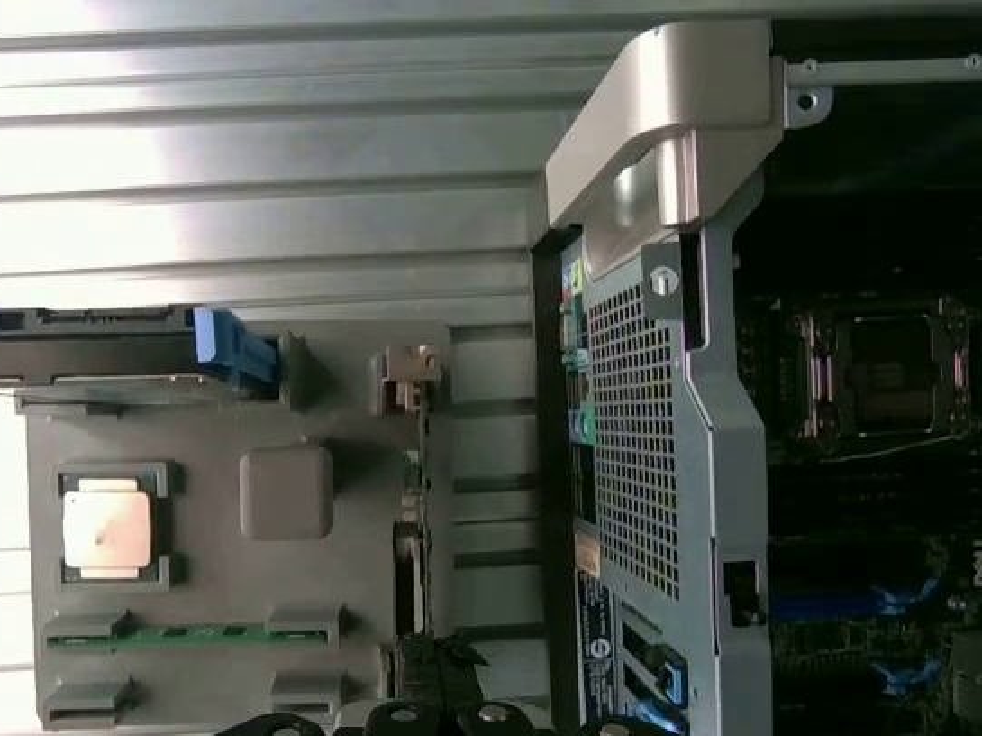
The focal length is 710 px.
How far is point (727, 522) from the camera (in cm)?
20.8
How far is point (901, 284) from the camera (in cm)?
35.8
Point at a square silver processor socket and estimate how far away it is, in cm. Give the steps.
Pixel: (107, 524)
Opposite edges: (108, 478), (108, 579)
Apparent size = 579 - 478 = 101 px
Actual size ~ 5.0 cm
Distance = focal length * actual size / apparent size = 710 * 5.0 / 101 = 35.1 cm
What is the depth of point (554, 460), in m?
0.359
